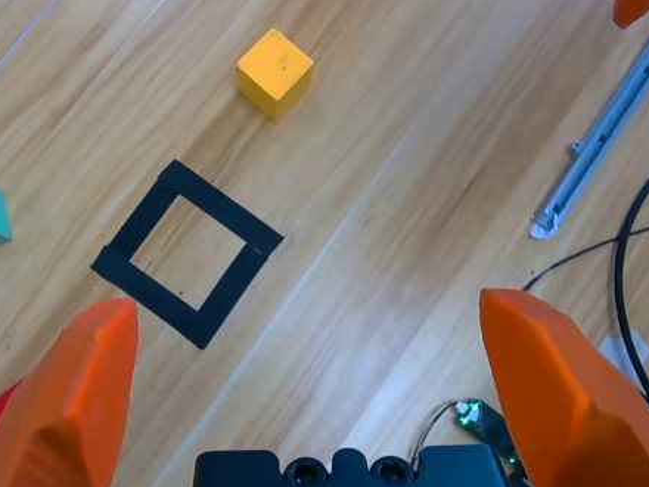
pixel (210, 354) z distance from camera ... 40.8cm
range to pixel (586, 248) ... 45.3cm
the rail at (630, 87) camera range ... 47.6cm
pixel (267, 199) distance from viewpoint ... 43.5cm
